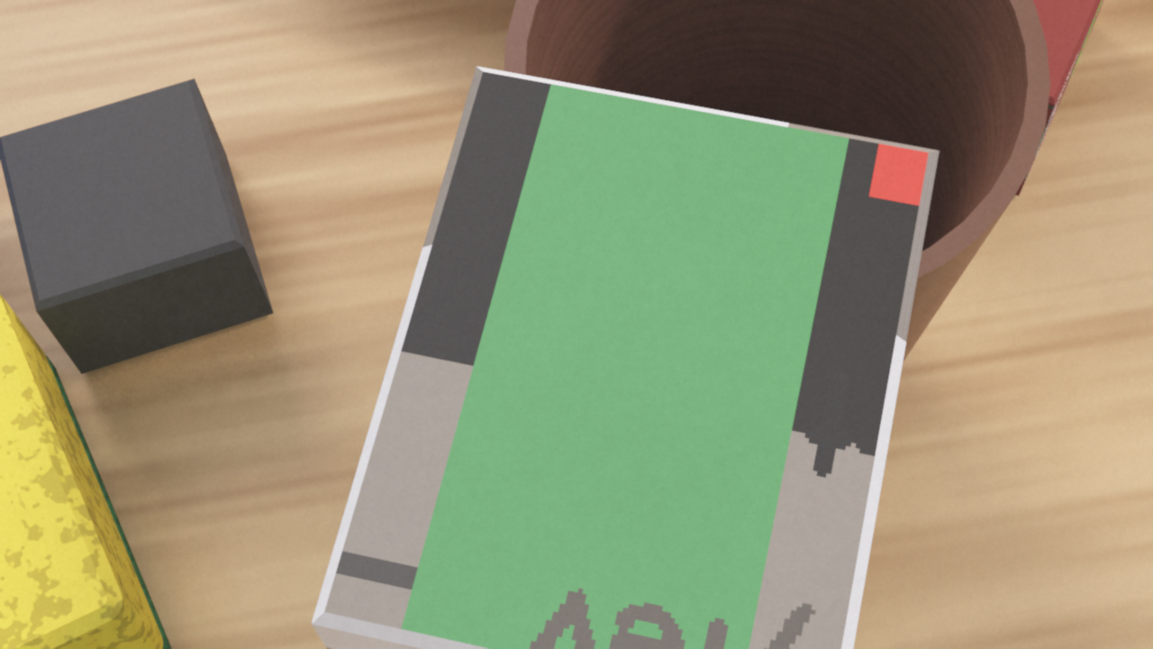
**need distance the block at x=132, y=227 to point x=975, y=153
Round it.**
about 0.15 m

**If I'm looking through this camera, how far away is the block at x=132, y=227? Round it.**
about 0.32 m

**Along the viewing direction, how far away is point x=781, y=172? Round it.**
about 0.13 m

**Range to point x=993, y=224? Round it.**
about 0.24 m

**What's the 3D distance point x=902, y=480 to point x=851, y=68? Round it.**
about 0.08 m

**Tell me the distance between the camera and point x=201, y=202. Round it.**
about 0.33 m

